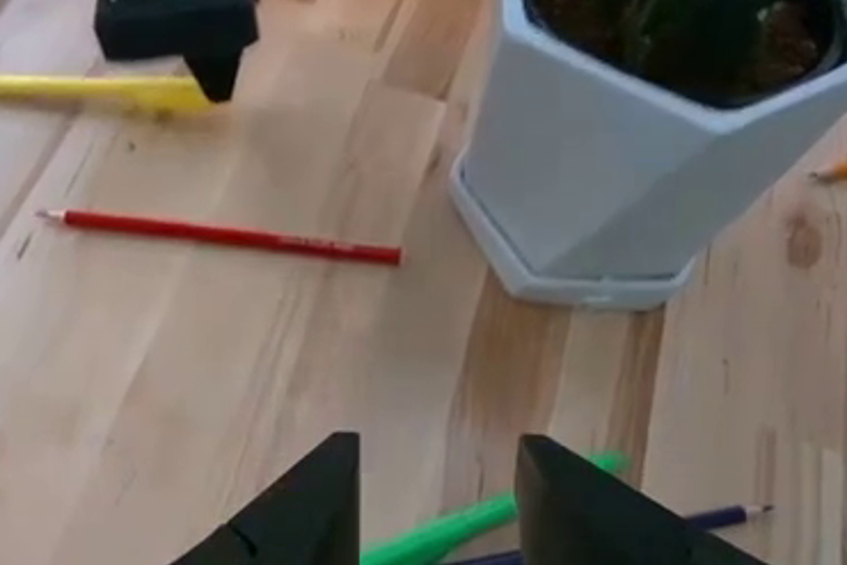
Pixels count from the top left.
<question>To head to the red pencil at pixel (172, 229), should the dark pencil at pixel (502, 563) move down or up in the image?
[a] down
[b] up</question>
<answer>[b]</answer>
<question>Which way, left or right, should the dark pencil at pixel (502, 563) be dragged across the image to reach the red pencil at pixel (172, 229)?
[a] left
[b] right</question>
<answer>[a]</answer>
<question>The red pencil at pixel (172, 229) stays where it is. Does the green pen at pixel (415, 550) need to be moved left or right to reach it?
[a] right
[b] left</question>
<answer>[b]</answer>
